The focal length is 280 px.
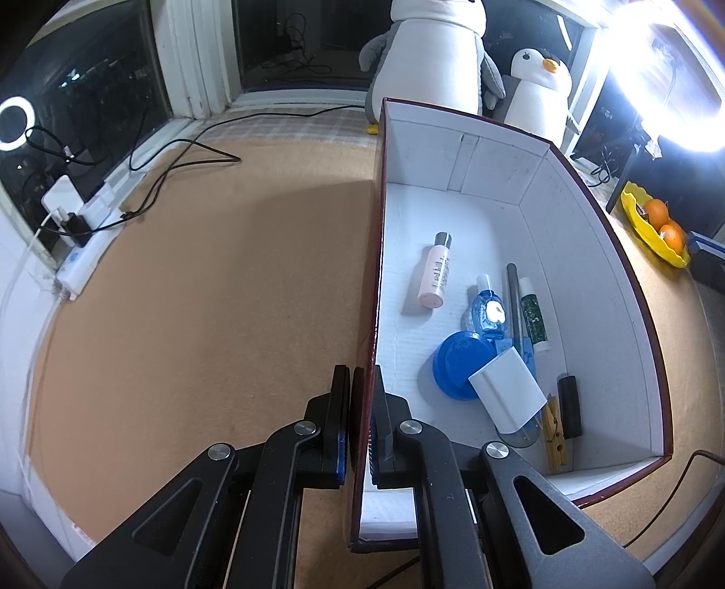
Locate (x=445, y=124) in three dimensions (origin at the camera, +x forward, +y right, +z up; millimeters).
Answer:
(223, 86, 174)

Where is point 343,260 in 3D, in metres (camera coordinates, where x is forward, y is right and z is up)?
(0.235, -0.012, 0.035)

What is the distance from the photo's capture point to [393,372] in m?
0.19

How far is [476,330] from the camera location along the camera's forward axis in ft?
0.65

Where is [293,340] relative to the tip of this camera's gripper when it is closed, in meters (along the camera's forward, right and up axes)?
(0.066, -0.046, 0.007)

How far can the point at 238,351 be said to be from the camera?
190 millimetres

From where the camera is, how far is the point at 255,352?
0.624ft

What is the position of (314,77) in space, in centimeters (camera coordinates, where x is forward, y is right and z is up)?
(40.8, -8.4, 43.5)

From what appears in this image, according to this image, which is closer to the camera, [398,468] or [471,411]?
[398,468]

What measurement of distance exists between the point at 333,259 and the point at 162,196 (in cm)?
25.9

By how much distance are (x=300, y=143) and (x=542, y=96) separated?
373 mm

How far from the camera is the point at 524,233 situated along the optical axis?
0.27 meters

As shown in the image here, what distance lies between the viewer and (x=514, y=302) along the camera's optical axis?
0.21 m

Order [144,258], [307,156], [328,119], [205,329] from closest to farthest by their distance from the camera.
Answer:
[205,329], [144,258], [307,156], [328,119]

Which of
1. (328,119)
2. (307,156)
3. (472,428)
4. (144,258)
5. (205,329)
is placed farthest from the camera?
(328,119)

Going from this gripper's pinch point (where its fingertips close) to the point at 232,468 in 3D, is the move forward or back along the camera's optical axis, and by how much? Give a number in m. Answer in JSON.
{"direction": "back", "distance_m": 0.069}

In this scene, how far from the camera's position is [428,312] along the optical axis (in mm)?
213

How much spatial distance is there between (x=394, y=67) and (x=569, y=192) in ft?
0.91

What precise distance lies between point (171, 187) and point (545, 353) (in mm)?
468

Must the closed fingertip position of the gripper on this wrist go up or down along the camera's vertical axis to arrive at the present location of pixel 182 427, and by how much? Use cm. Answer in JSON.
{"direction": "down", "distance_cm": 5.5}

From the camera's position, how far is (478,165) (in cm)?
25.9

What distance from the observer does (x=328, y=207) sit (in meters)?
0.27

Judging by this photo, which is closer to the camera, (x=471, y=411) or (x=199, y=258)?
(x=471, y=411)

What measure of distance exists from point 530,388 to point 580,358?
0.08 meters

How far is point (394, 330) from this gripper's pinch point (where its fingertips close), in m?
0.08

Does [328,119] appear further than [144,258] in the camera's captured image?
Yes

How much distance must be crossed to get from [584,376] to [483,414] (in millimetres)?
97
